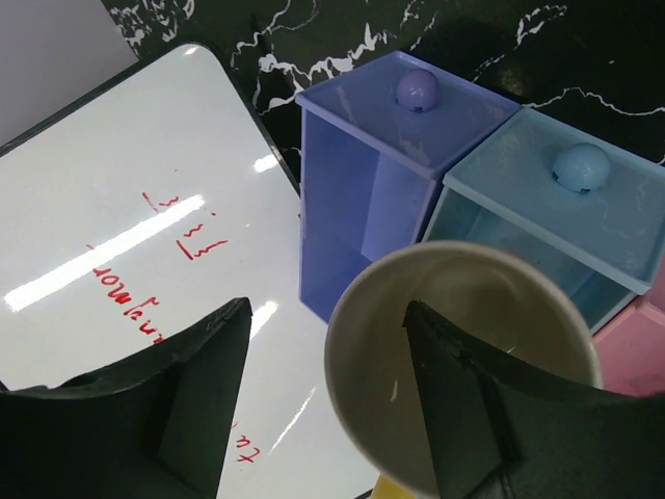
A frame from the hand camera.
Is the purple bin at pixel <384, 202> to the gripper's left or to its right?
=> Right.
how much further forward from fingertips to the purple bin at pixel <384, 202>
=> About 12.9 centimeters.
